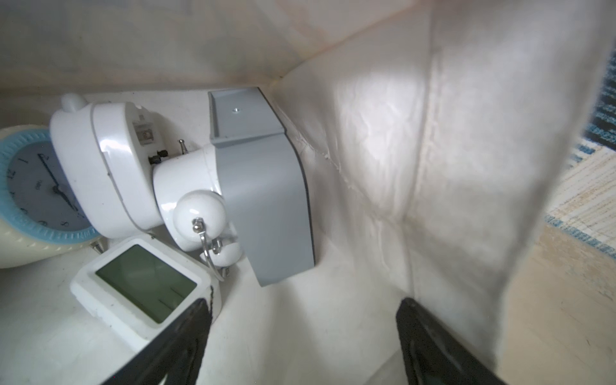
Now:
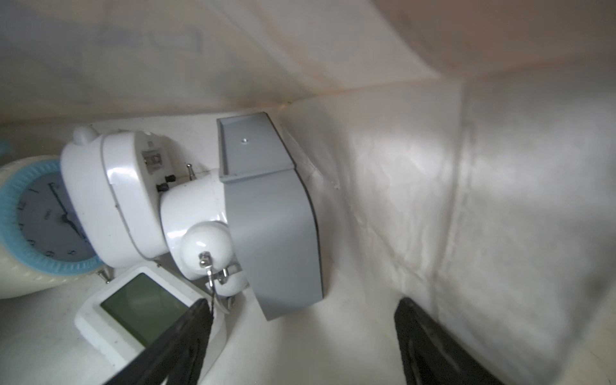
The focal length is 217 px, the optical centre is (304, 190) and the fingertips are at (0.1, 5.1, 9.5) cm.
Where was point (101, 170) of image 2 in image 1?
[92, 138]
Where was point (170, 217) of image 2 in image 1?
[164, 188]
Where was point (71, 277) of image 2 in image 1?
[65, 245]
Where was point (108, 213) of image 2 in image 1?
[100, 181]
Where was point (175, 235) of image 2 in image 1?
[169, 207]
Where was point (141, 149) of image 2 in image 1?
[132, 119]
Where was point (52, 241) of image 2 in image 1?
[44, 211]
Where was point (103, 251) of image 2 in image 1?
[97, 220]
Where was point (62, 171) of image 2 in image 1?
[52, 138]
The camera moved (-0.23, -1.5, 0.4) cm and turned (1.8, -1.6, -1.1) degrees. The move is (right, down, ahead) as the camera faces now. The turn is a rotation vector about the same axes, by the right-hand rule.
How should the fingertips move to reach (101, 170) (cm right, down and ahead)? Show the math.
Match in image 1: (92, 138)
Lens distortion: small
Without the rotation = (92, 138) rotated by (-1.8, 1.6, 1.1) degrees = (106, 143)
Disparity in y = 143 − 170 = -27 px
Pixels from centre = 143 − 190 = -47 px
Depth = (focal length × move down − pixels from centre × move ahead) ÷ disparity = (217 × (-1.5) − (-47) × 0.4) ÷ (-27) = (-325.5 − (-18.8)) ÷ (-27) = -306.7 ÷ (-27) = 11.4 cm
Right of the camera = (x − centre x) × depth ÷ focal length = (101 − 304) × 11.4 ÷ 217 = -10.7 cm
Down from the camera = (y − centre y) × depth ÷ focal length = (170 − 190) × 11.4 ÷ 217 = -1.1 cm
Offset = (right, down, depth) − fingertips = (-10.7, -1.1, 11.4) − (0.1, 5.1, 9.5) = (-10.8, -6.2, 1.9) cm
Would closing now pinch that exact spot? no
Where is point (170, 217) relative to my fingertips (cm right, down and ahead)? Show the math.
Match in image 1: (164, 188)
Lens distortion: small, but non-square pixels can throw off triangulation
Depth by eye ≈ 13.4 cm
Right of the camera ≈ -8.3 cm
Down from the camera ≈ 1.5 cm
Offset = (right, down, depth) − fingertips = (-8.3, 1.5, 13.4) − (0.1, 5.1, 9.5) = (-8.4, -3.6, 3.9) cm
Would closing now pinch that exact spot? no
